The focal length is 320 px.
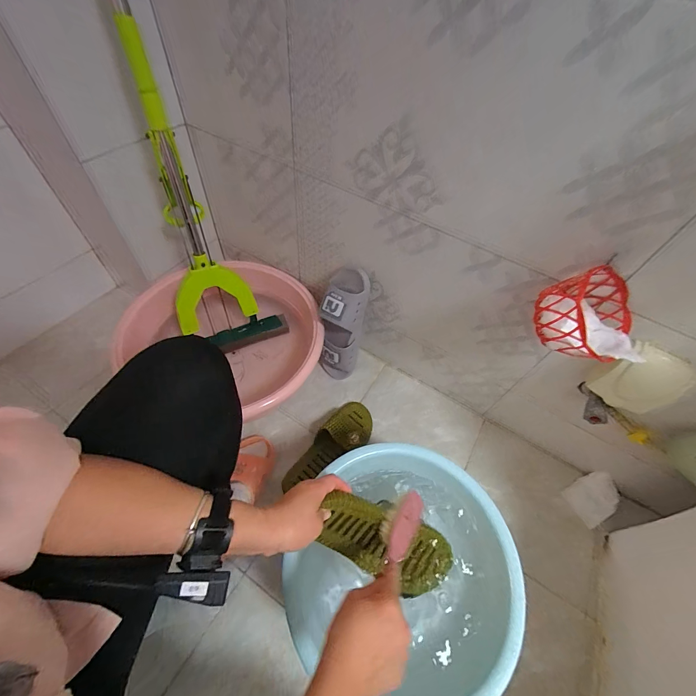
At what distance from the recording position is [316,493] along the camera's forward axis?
1.344 ft

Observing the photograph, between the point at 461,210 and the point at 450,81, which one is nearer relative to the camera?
the point at 450,81

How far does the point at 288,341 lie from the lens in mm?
896

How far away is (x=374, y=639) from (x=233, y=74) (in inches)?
32.62

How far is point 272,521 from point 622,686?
28.51 inches

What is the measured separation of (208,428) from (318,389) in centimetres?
43.7

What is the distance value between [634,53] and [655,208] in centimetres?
17.2

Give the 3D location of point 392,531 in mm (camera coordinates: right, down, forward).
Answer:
(66, 270, 474)

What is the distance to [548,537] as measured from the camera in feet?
2.345

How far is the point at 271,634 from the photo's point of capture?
1.913 feet

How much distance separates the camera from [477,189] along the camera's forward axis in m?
0.497

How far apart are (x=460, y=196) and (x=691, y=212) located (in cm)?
27.6

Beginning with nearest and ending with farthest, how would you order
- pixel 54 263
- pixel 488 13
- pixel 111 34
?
pixel 488 13 → pixel 111 34 → pixel 54 263

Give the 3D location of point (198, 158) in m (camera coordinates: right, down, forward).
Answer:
(-0.375, -0.476, 0.806)

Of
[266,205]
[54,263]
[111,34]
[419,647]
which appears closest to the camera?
[419,647]

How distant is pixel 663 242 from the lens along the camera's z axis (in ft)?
1.368

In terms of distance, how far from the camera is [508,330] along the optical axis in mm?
641

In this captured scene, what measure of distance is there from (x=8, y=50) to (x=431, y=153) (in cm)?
71.1

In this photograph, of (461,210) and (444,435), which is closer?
(461,210)

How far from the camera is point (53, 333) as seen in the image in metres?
0.951

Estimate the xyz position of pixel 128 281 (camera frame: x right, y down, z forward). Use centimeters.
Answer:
(-70.9, -21.6, 103.9)

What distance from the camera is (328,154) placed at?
0.593 metres

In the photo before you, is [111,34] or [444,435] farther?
[444,435]
